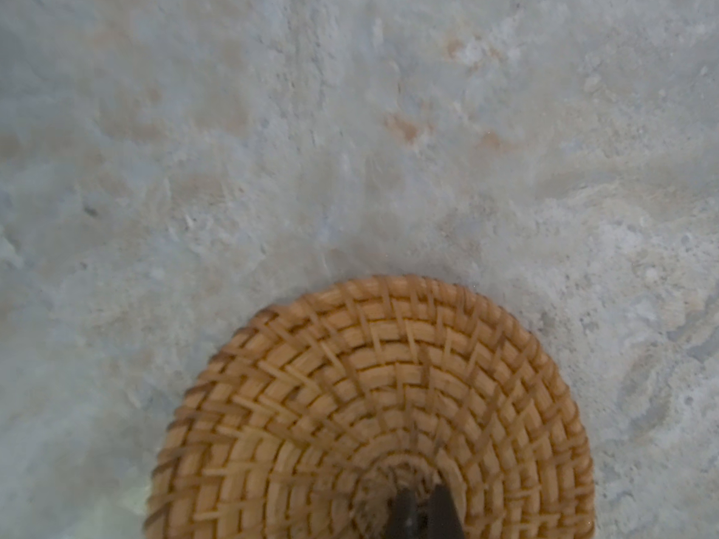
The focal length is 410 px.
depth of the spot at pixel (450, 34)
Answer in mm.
117 mm
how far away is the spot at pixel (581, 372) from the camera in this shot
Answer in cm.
10.9 cm
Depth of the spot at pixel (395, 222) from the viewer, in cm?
10.9 cm
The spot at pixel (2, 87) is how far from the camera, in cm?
10.6 cm
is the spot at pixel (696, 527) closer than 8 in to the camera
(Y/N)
Y
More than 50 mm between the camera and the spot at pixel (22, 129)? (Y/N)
Y
